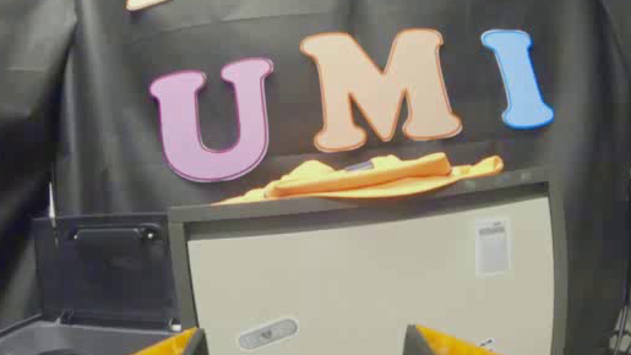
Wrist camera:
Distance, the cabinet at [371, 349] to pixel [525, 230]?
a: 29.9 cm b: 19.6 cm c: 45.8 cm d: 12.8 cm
b
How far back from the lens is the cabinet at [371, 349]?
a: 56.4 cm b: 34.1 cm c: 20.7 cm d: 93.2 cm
b
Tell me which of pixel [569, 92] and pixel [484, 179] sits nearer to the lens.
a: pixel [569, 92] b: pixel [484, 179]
b
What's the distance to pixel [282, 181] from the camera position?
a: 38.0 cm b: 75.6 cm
a
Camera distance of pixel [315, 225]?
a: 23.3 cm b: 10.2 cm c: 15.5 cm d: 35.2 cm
d
